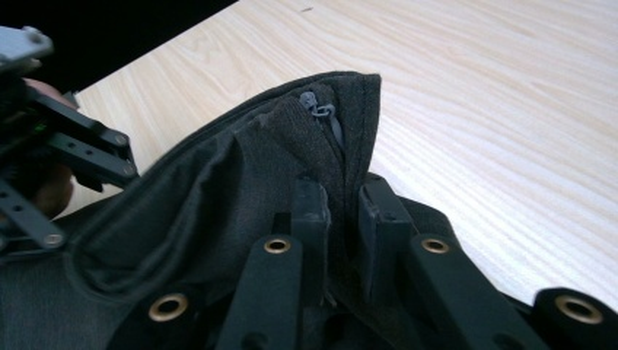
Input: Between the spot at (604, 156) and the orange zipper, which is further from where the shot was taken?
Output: Orange zipper not found
Input: How far off is the spot at (51, 264) from the spot at (589, 190)? Give it in inches. No need to be exact.
Output: 15 inches
